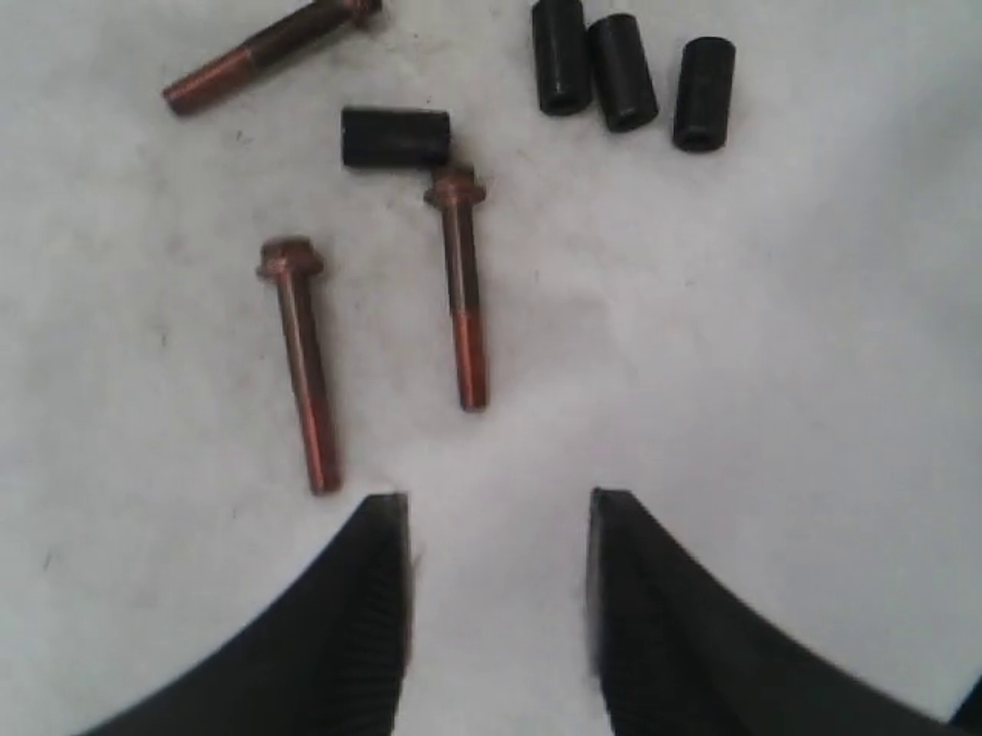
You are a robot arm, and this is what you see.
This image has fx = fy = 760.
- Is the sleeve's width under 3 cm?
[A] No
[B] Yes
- [B]
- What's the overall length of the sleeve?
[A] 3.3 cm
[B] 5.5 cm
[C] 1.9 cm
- [A]
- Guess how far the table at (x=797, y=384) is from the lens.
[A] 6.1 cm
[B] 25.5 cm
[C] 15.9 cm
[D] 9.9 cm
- [B]
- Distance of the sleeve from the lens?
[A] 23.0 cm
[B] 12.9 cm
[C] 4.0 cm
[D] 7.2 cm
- [A]
